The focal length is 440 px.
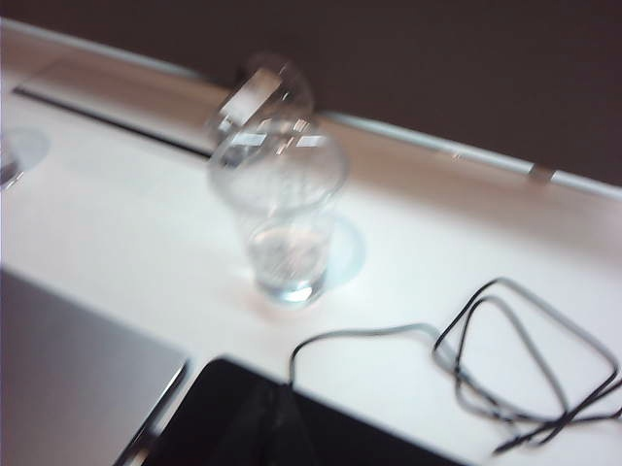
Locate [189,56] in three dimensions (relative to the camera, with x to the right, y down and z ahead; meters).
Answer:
(-0.174, -0.239, 0.606)

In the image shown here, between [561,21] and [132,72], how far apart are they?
0.560m

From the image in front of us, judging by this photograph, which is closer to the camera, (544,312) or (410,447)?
(410,447)

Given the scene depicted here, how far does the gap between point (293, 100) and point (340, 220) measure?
8.12 inches

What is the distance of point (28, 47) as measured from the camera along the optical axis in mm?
711

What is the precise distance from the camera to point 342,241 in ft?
1.460

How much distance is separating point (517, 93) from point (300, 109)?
0.266m

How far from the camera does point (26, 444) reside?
0.299m

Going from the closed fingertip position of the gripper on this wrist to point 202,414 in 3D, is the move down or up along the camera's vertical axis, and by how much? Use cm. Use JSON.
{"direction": "down", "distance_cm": 9.7}

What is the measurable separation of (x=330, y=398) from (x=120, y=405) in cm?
15.2

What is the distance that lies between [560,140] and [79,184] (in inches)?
20.44

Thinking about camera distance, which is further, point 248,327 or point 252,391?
point 248,327

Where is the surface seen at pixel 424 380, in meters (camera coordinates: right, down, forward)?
(0.085, 0.117, 0.350)

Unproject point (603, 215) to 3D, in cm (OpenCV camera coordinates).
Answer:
(30.2, -1.8, 46.9)

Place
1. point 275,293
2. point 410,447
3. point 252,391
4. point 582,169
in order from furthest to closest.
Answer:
point 582,169 > point 275,293 > point 252,391 > point 410,447

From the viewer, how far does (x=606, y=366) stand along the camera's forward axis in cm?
35.8

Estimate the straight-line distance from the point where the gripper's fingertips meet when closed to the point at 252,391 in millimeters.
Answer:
259

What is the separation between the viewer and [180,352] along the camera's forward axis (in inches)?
13.52

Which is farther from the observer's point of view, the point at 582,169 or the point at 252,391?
the point at 582,169

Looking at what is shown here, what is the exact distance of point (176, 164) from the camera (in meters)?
0.522

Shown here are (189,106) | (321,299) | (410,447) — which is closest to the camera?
(410,447)

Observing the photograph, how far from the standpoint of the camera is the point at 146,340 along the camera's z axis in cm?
35.0

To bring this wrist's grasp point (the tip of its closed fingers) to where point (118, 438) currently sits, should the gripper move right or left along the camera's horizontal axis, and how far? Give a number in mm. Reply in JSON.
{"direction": "left", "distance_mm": 126}

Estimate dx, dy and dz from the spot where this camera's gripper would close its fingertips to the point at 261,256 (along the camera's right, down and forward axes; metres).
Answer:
(-0.032, -0.019, 0.230)

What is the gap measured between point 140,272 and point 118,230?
0.064m

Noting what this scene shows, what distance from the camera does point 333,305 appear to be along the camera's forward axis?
0.395 m

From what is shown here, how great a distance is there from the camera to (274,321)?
15.12 inches
